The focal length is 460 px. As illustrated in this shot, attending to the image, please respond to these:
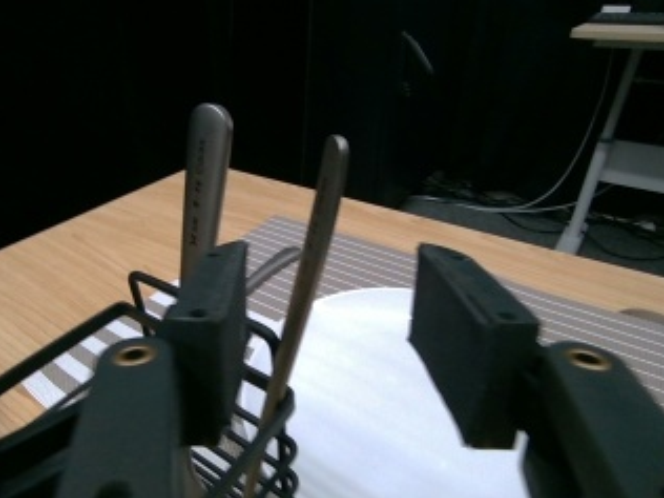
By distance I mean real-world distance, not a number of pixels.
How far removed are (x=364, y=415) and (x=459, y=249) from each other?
9.11 inches

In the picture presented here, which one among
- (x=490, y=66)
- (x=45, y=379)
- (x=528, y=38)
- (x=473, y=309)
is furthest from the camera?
(x=490, y=66)

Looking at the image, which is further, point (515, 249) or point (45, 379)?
point (515, 249)

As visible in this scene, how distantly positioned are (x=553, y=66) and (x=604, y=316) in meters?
1.637

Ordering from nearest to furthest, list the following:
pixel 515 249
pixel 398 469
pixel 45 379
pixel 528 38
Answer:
1. pixel 398 469
2. pixel 45 379
3. pixel 515 249
4. pixel 528 38

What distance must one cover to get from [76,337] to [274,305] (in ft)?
0.738

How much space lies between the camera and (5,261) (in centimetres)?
42.2

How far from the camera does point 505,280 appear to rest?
1.355 feet

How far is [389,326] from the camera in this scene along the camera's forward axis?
0.346m

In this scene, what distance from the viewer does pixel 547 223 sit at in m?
1.822

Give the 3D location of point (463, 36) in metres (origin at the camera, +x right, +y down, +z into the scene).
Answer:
(0.514, -0.838, 1.844)

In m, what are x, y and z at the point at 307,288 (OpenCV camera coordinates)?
(-0.005, 0.008, 0.092)

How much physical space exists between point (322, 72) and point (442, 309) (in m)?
1.450

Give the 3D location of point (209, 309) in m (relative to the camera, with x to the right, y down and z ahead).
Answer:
(-0.020, 0.010, 0.073)

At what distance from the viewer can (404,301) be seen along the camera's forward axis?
1.179 ft

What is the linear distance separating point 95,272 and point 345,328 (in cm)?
24.4

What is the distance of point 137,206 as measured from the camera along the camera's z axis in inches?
20.81

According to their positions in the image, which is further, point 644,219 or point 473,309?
point 644,219

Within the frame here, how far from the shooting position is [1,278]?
1.303 ft

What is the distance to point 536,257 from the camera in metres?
0.447

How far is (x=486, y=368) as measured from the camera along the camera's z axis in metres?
0.074

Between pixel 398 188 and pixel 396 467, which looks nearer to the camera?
pixel 396 467

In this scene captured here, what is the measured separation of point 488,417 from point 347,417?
8.36 inches
